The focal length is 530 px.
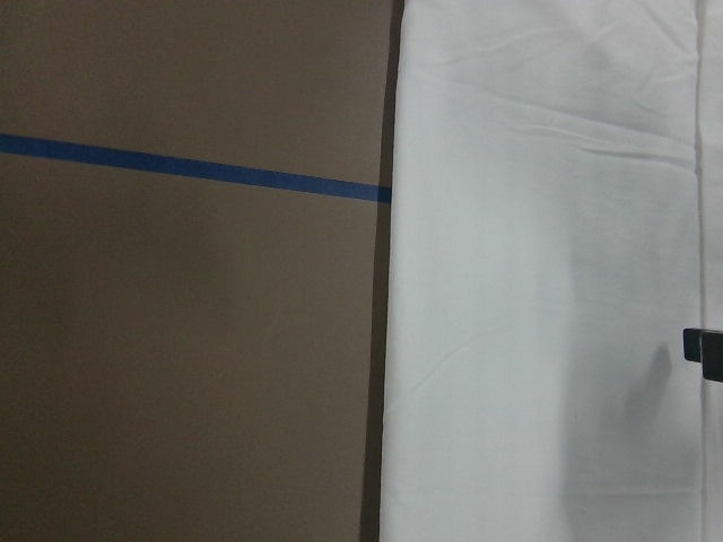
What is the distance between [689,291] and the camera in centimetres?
37.8

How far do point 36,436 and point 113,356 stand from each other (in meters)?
0.05

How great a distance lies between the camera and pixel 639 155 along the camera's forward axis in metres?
0.38

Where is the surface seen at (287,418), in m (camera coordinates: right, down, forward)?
(-0.042, 0.080, 0.293)

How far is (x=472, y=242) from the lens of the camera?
335mm

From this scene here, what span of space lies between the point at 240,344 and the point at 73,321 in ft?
0.28

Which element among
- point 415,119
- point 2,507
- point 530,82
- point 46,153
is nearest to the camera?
point 2,507

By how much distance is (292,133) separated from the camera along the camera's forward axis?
31.2cm

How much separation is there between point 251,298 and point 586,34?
308 millimetres

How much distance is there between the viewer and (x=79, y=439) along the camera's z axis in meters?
0.27

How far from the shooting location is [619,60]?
389 millimetres

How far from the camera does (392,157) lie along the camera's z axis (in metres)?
0.33

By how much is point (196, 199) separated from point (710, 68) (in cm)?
40.6

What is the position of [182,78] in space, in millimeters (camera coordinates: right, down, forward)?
(-102, -112, 300)

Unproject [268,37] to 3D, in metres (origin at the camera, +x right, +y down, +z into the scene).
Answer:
(-0.056, -0.142, 0.316)

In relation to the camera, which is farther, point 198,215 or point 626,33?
point 626,33

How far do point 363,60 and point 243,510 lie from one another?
27.4 centimetres

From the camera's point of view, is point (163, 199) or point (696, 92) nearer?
point (163, 199)

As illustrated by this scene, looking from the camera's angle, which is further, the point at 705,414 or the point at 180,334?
the point at 705,414

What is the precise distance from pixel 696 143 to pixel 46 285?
1.466 feet

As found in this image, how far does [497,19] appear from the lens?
0.36m

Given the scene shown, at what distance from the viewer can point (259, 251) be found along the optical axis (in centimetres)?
29.9

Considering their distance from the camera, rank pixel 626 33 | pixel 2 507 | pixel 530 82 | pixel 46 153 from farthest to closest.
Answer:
1. pixel 626 33
2. pixel 530 82
3. pixel 46 153
4. pixel 2 507
